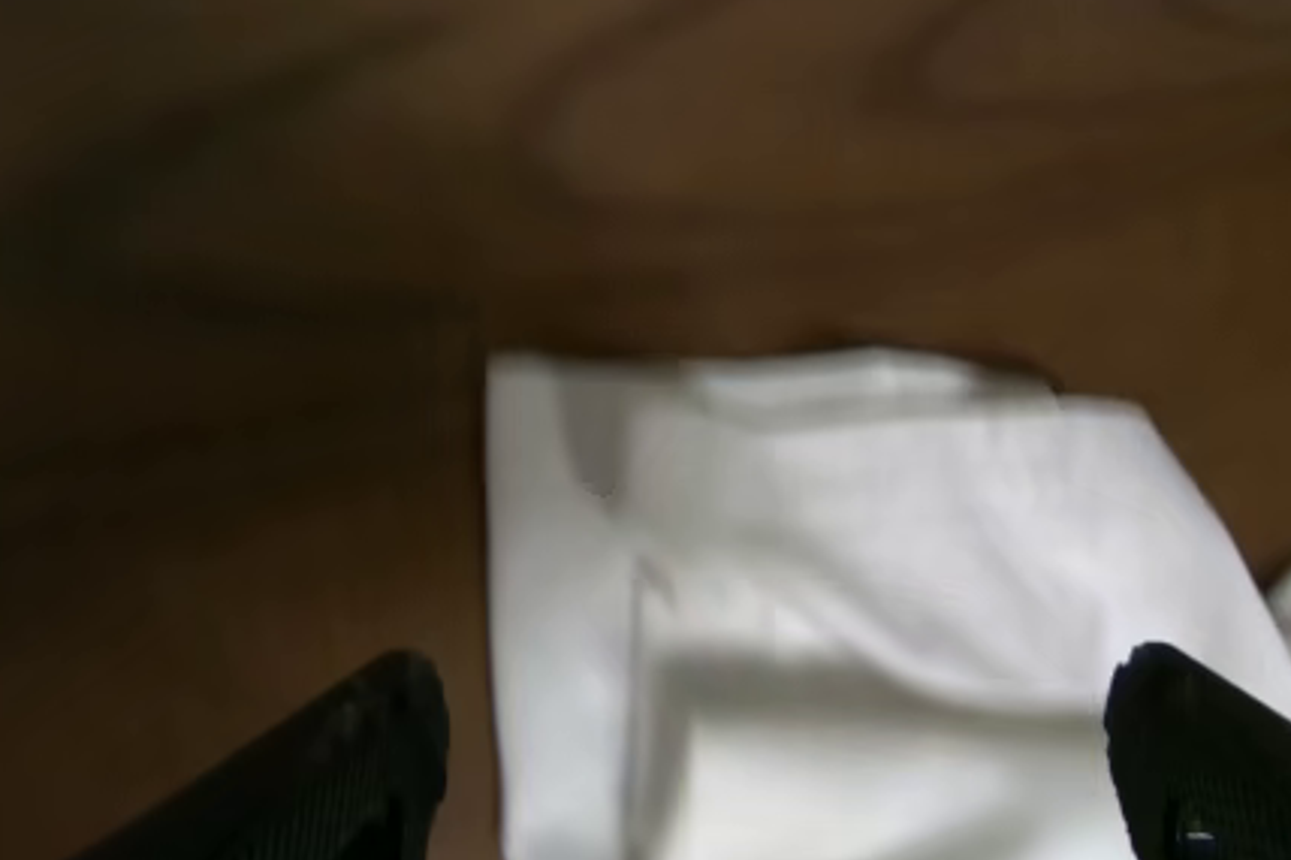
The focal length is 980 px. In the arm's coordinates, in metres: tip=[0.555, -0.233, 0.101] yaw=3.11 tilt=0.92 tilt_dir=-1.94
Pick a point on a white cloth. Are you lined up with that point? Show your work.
White cloth: at (846, 550)
Going straight down, the gripper lands at: (555, 724)
Error right in the picture ≈ 0.055 m
Error up in the picture ≈ 0.035 m
Picture right, in the arm's axes = (cos(yaw), sin(yaw)) = (cos(3.11), sin(3.11)) = (-1.000, 0.032)
Picture up, in the arm's axes = (-sin(yaw), cos(yaw)) = (-0.032, -1.000)
Move = error right · picture right + error up · picture up = 0.055 · (-1.000, 0.032) + 0.035 · (-0.032, -1.000) = (-0.056, -0.033) m
Target = tip + move = (0.555, -0.233) + (-0.056, -0.033) = (0.499, -0.266) m
Distance to move = √((-0.056)² + (-0.033)²) = 0.065 m
Lined up (within 0.02 m)? 0.065 ≥ 0.02, so no
